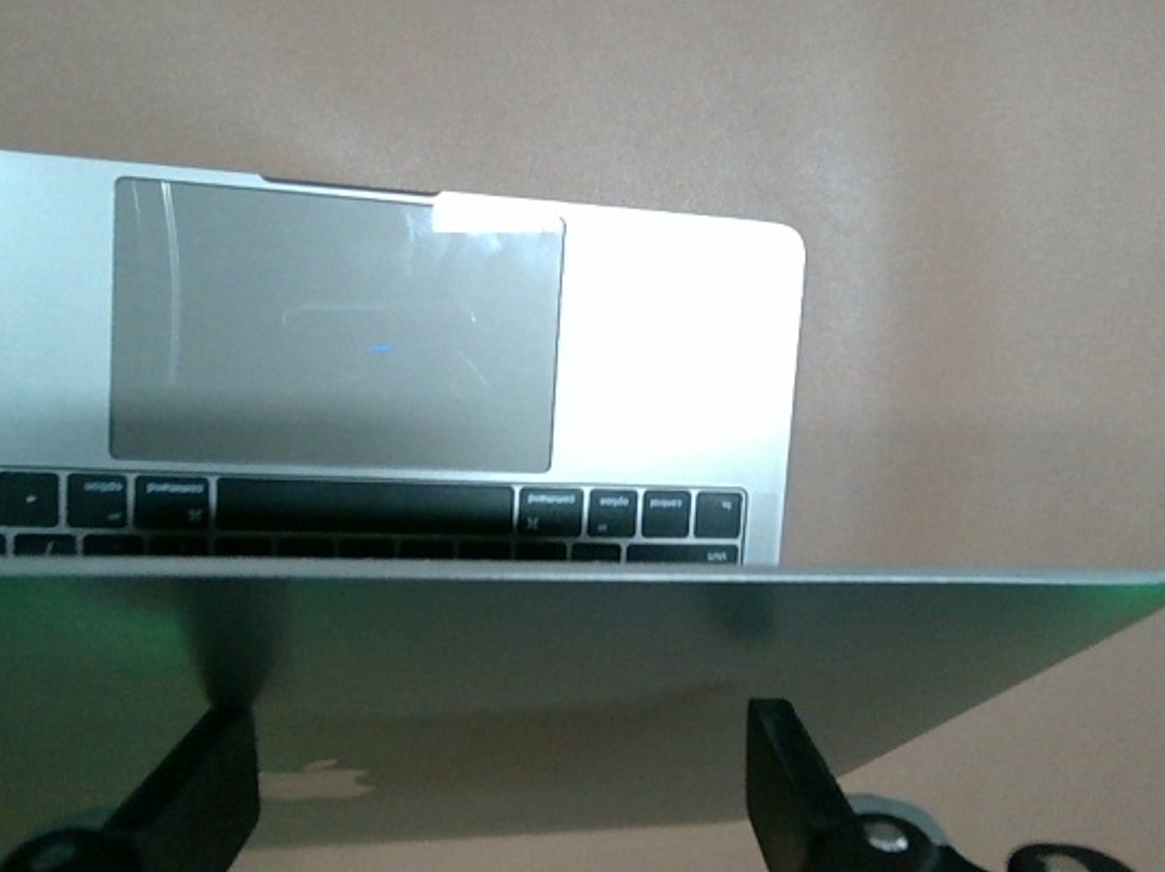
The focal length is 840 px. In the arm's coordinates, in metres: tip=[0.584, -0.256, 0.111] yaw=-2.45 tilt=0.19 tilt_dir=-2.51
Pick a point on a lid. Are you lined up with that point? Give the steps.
Lid: at (511, 690)
Where the gripper would land: (504, 716)
Offset right in the picture ≈ 0.001 m
Offset up in the picture ≈ 0.009 m
Picture right, in the arm's axes = (cos(yaw), sin(yaw)) = (cos(-2.45), sin(-2.45)) = (-0.770, -0.638)
Picture up, in the arm's axes = (-sin(yaw), cos(yaw)) = (0.638, -0.770)
Move = offset right · picture right + offset up · picture up = 0.001 · (-0.770, -0.638) + 0.009 · (0.638, -0.770) = (0.005, -0.008) m
Target = tip + move = (0.584, -0.256) + (0.005, -0.008) = (0.589, -0.264) m
Length of the move = √(0.005² + (-0.008)²) = 0.009 m
Lined up (within 0.02 m)? 0.009 < 0.02, so yes
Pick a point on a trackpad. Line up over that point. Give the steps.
Trackpad: at (334, 321)
Where the gripper would land: (504, 716)
Offset right in the picture ≈ -0.037 m
Offset up in the picture ≈ 0.080 m
Picture right, in the arm's axes = (cos(yaw), sin(yaw)) = (cos(-2.45), sin(-2.45)) = (-0.770, -0.638)
Picture up, in the arm's axes = (-sin(yaw), cos(yaw)) = (0.638, -0.770)
Move = offset right · picture right + offset up · picture up = -0.037 · (-0.770, -0.638) + 0.080 · (0.638, -0.770) = (0.080, -0.038) m
Target = tip + move = (0.584, -0.256) + (0.080, -0.038) = (0.664, -0.294) m
Length of the move = √(0.080² + (-0.038)²) = 0.089 m
Lined up already (within 0.02 m)? 0.089 ≥ 0.02, so no
